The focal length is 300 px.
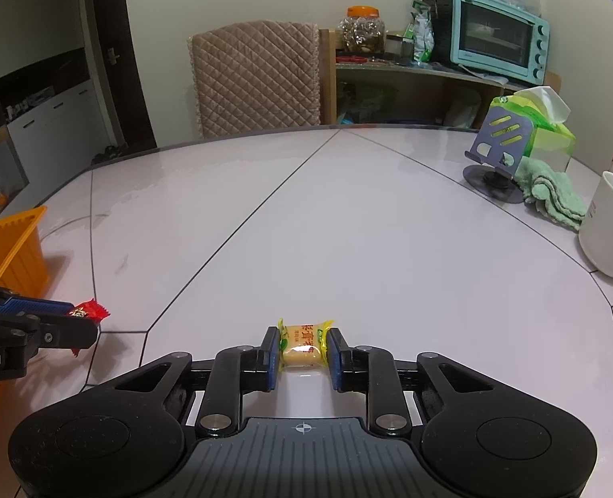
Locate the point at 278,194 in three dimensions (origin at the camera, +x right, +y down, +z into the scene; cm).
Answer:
(-2.9, -5.7, 30.5)

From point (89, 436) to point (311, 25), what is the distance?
3.477 ft

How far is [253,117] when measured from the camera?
3.128 ft

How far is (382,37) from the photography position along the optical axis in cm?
83.5

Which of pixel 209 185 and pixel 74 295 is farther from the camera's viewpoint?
pixel 209 185

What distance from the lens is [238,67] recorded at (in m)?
0.85

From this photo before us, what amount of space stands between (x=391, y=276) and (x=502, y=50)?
1123 mm

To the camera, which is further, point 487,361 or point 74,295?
point 74,295

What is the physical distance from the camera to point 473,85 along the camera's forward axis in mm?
855

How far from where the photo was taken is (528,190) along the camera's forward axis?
0.28 metres

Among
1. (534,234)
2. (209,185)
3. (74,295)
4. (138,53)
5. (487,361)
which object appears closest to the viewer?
(487,361)

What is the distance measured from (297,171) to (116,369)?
27.4 centimetres

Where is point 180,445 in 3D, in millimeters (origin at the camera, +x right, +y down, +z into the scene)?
(-24, 38, 45)

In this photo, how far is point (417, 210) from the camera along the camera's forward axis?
274 mm

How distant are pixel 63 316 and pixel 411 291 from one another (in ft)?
0.73

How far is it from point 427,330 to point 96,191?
45.0 cm

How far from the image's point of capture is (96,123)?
7.177ft

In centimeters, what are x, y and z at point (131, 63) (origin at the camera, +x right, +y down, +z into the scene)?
(-166.2, -180.1, 209.6)

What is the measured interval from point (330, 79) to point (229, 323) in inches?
30.90

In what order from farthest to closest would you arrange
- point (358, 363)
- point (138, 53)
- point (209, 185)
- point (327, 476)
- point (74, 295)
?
point (138, 53), point (209, 185), point (74, 295), point (358, 363), point (327, 476)

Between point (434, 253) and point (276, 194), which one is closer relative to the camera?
point (434, 253)

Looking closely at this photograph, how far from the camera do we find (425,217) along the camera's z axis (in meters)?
0.27

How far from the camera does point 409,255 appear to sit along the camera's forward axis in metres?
0.23
